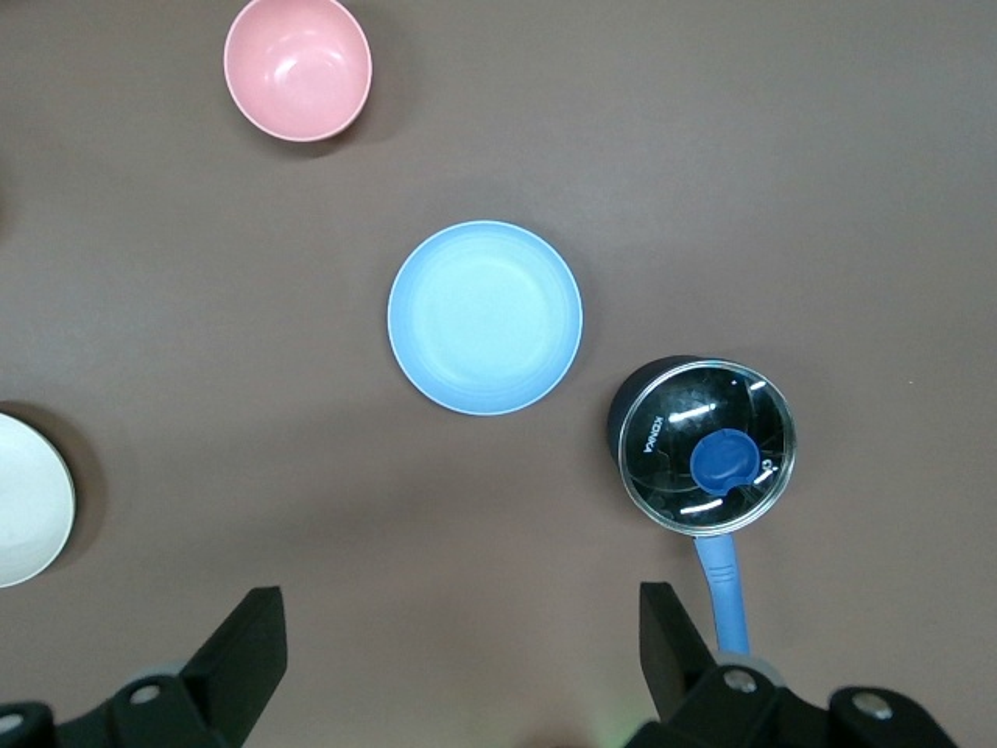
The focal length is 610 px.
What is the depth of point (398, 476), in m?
0.661
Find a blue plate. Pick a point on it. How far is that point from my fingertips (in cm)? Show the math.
Where the fingertips would meet: pixel (462, 595), depth ≈ 16.4 cm
Blue plate: pixel (485, 318), depth ≈ 64.0 cm
Ahead = object depth - fingertip depth = 64.0 - 16.4 = 47.6 cm
Right of the fingertips ≈ -0.7 cm
Down from the fingertips ≈ -12.1 cm
Distance = sqrt(ahead^2 + right^2 + down^2) = sqrt(47.6^2 + (-0.7)^2 + (-12.1)^2) = 49.1 cm
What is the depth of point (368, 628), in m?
0.680
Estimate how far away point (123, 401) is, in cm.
64.6
